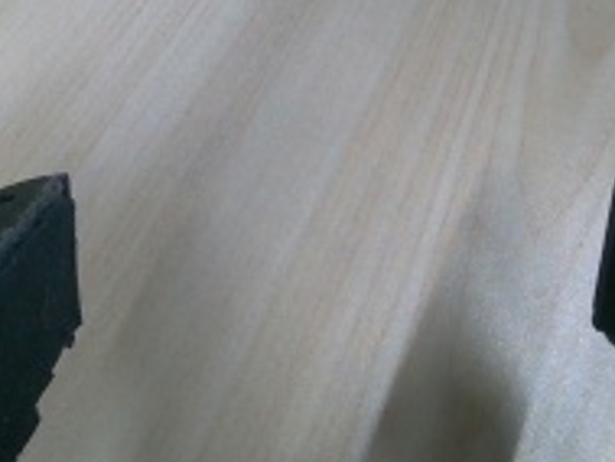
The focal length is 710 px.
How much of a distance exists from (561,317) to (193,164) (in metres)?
0.070

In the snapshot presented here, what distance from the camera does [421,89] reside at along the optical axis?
138mm

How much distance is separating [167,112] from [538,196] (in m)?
0.071

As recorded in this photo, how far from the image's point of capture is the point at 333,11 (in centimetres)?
14.3

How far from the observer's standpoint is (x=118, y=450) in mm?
110

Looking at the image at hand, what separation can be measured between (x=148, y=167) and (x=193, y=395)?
4.1 centimetres

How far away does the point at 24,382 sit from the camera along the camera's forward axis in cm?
7.8

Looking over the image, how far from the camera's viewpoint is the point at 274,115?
5.24 inches

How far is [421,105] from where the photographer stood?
0.450 feet

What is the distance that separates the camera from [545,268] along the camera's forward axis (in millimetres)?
128

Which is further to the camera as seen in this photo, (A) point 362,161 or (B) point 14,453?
(A) point 362,161

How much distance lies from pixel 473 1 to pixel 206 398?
9.7 cm

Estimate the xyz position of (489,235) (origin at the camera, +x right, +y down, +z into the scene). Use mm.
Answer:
(32, 1, 129)

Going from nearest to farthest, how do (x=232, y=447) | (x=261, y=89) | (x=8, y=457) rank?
(x=8, y=457)
(x=232, y=447)
(x=261, y=89)

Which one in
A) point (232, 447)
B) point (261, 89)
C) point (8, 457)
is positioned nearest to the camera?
point (8, 457)

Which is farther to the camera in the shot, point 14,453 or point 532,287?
point 532,287

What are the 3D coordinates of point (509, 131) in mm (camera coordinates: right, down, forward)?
(39, -19, 137)

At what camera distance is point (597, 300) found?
9.9 centimetres

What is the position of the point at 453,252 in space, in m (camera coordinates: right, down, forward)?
(0.026, 0.004, 0.127)

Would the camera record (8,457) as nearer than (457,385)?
Yes

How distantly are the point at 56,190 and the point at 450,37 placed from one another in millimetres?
90

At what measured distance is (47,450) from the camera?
109mm
